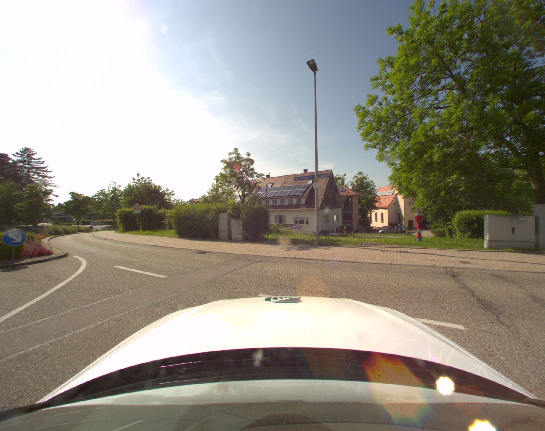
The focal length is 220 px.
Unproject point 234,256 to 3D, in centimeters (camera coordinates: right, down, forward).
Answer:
(-137, 150, 830)

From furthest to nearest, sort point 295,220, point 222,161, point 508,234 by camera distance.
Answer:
point 295,220
point 222,161
point 508,234

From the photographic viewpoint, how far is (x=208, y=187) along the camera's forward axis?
2652 cm

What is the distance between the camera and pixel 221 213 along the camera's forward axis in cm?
1294

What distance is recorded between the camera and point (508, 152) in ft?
26.8

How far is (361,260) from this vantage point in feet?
21.9

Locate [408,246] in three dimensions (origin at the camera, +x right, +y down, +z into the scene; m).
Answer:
(4.92, 1.11, 7.93)

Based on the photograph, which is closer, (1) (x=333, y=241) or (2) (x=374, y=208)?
(1) (x=333, y=241)

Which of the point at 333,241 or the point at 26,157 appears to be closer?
the point at 333,241

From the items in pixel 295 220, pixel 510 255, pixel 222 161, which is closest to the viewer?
pixel 510 255

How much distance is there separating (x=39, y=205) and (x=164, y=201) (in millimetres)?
23005

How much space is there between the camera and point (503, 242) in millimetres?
7117

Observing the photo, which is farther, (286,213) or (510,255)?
(286,213)

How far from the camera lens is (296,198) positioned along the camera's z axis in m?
36.0

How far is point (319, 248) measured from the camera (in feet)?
29.2

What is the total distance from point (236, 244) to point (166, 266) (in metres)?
4.22

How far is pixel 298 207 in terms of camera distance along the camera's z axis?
3544cm

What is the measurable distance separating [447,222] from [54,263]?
23592 millimetres

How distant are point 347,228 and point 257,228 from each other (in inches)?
2070

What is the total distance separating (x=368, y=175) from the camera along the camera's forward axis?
76.6 meters

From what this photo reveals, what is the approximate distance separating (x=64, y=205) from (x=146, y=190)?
3449 centimetres

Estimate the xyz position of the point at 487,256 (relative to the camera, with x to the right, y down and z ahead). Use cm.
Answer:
(610, 115, 615)

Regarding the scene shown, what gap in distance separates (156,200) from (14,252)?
102 feet
